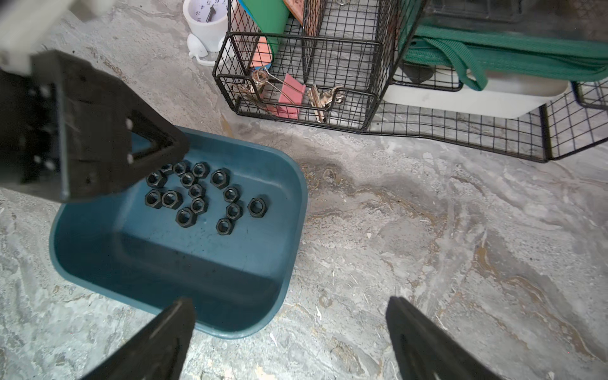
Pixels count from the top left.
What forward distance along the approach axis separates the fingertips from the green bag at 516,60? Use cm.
15
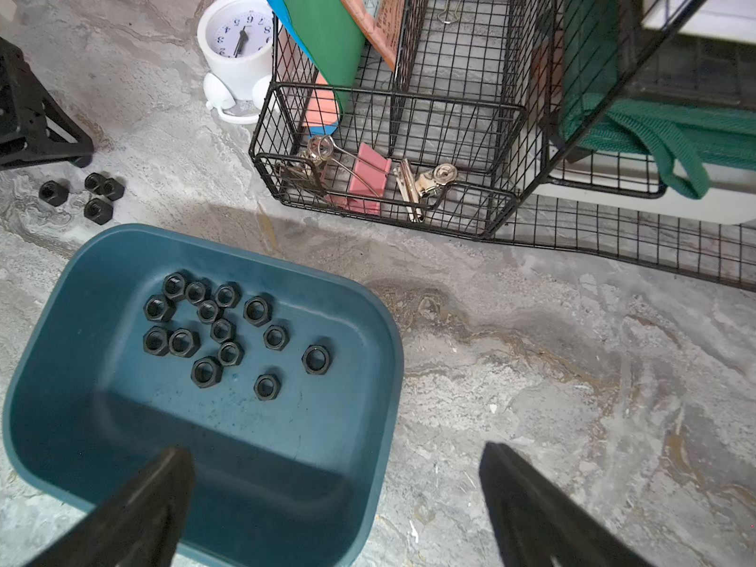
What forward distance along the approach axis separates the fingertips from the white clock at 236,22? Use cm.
33
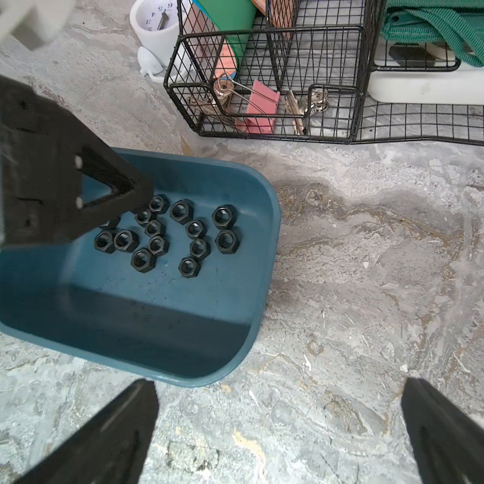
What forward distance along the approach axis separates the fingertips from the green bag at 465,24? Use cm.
17
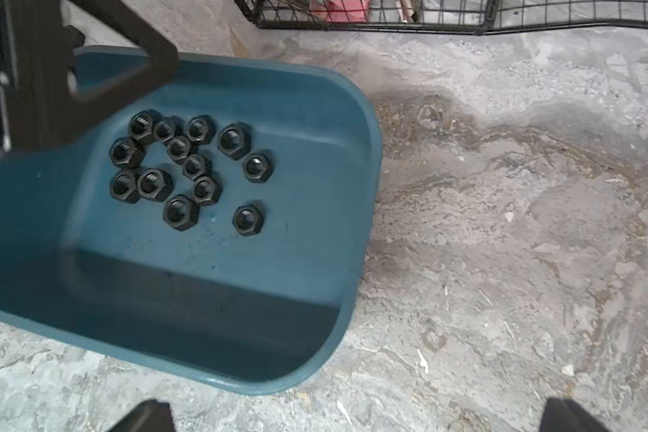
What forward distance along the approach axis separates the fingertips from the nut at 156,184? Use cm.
21
